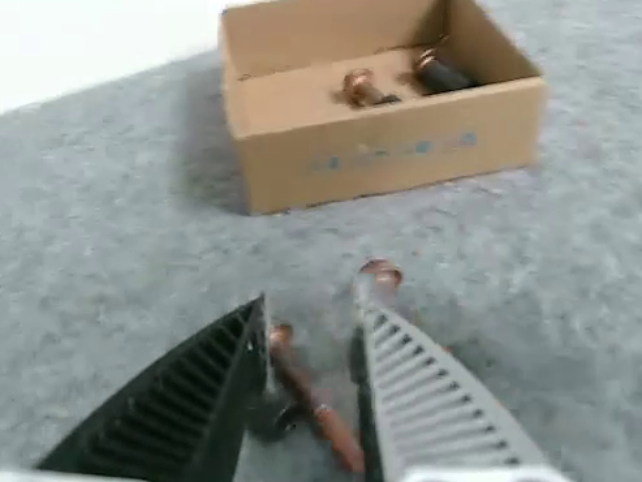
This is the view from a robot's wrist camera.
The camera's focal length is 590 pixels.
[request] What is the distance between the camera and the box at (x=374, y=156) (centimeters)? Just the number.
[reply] 29.5
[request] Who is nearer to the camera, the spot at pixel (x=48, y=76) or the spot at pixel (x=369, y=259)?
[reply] spot at pixel (x=369, y=259)
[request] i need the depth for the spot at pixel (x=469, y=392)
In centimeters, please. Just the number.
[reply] 9.4
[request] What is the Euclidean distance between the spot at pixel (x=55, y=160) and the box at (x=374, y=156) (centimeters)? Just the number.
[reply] 20.7
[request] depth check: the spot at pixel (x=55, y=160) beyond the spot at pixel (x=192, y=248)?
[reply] yes
